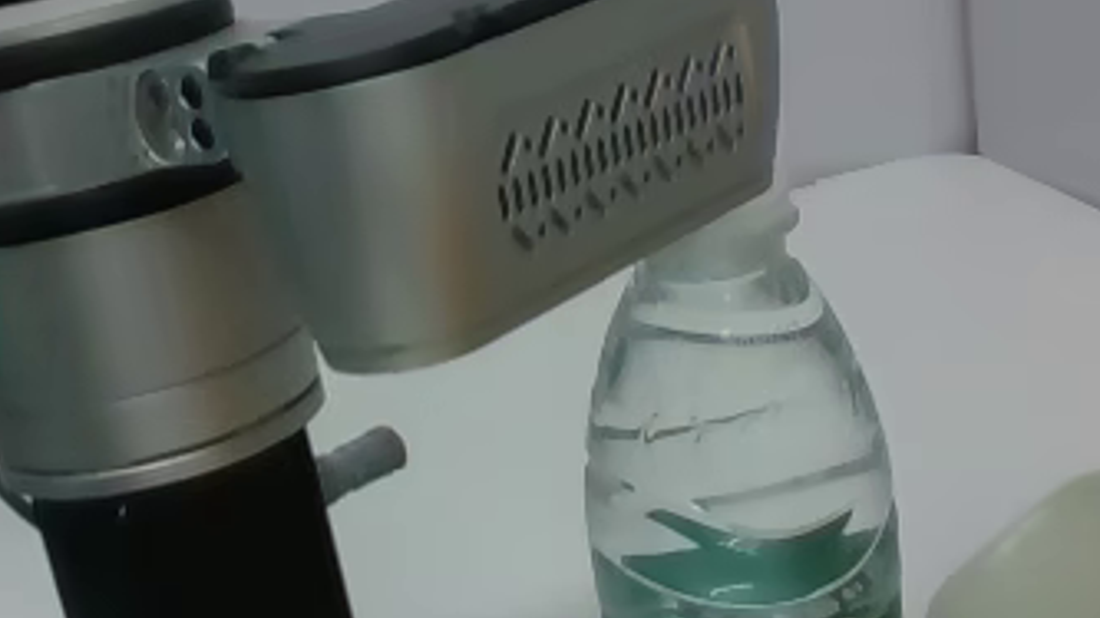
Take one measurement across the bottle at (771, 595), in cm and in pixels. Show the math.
Real span ≈ 5.6 cm
Edge pixels: (607, 616), (898, 579)
Span in the image = √((898 - 607)² + (616 - 579)²) = 293 px
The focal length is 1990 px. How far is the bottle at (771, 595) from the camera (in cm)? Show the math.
Depth = focal length · real span / span in the image = 1990 · 5.6 / 293 = 38.0 cm
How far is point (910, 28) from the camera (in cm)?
84.4
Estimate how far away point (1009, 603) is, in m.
0.440
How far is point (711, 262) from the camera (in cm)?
36.0
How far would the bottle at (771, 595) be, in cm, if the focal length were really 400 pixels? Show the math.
Depth = focal length · real span / span in the image = 400 · 5.6 / 293 = 7.6 cm
